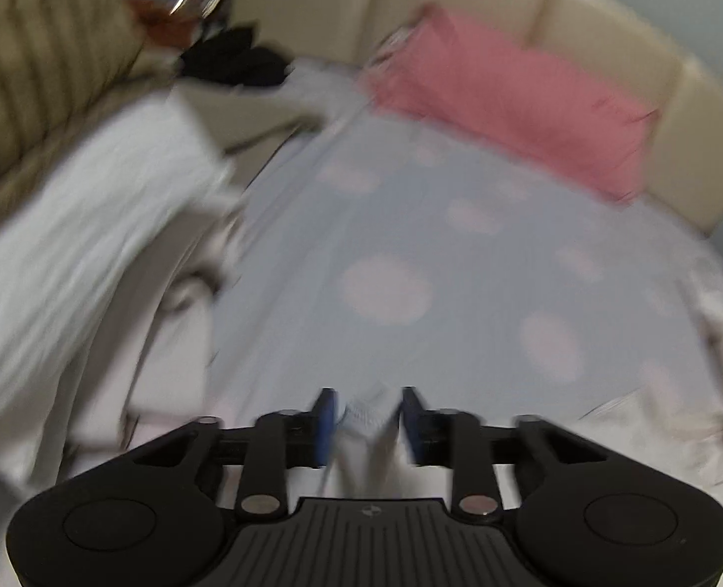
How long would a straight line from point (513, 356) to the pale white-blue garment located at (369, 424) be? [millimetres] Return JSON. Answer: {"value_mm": 128}
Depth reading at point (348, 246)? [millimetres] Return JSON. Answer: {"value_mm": 307}
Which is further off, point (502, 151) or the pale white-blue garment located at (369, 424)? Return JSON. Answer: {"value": "point (502, 151)"}
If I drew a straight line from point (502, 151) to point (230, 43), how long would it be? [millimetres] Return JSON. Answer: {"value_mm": 613}
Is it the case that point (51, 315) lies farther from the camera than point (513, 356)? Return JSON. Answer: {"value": false}
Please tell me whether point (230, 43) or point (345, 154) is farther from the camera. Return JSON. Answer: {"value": "point (230, 43)"}
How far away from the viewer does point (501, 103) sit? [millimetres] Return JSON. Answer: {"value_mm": 683}
